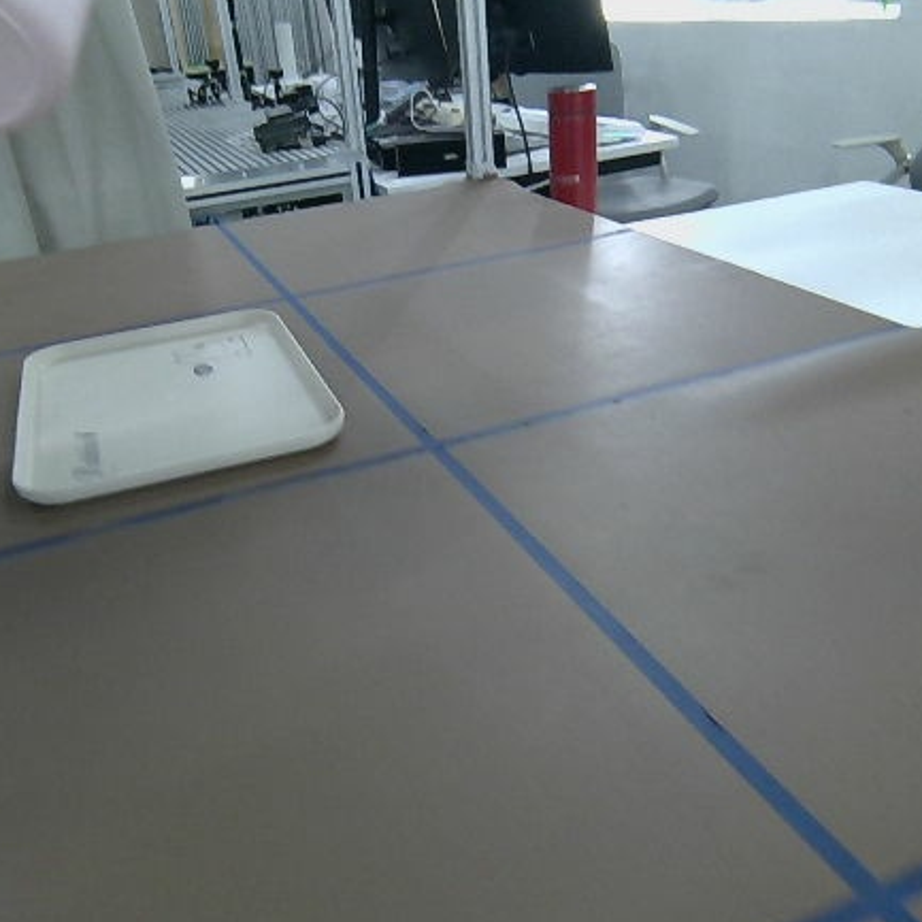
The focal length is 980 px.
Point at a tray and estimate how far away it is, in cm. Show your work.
Position in the image: (147, 405)
Opposite edges: (17, 434), (312, 367)
Apparent size = sqrt((312 - 17)^2 + (434 - 367)^2) = 303 px
True size ≈ 22.4 cm
Distance = focal length * true size / apparent size = 980 * 22.4 / 303 = 72.4 cm
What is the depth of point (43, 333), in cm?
95.8
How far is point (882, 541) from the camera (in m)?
0.508
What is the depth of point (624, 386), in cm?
72.0
